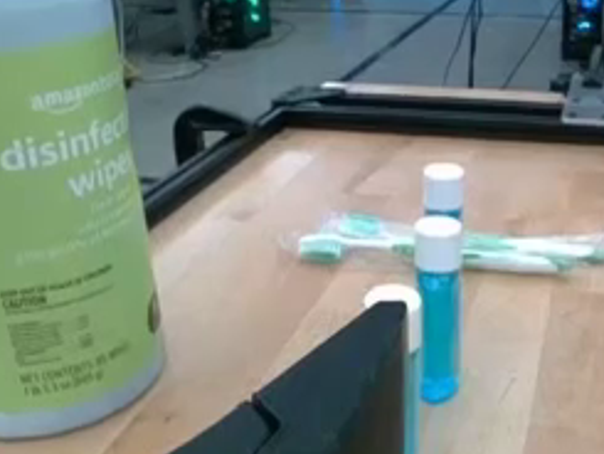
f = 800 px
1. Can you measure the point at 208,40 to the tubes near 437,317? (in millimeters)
~4826 mm
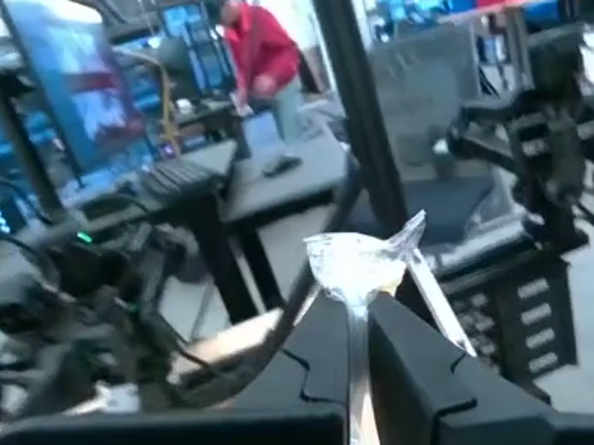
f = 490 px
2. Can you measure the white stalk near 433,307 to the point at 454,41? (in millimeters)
~1380 mm
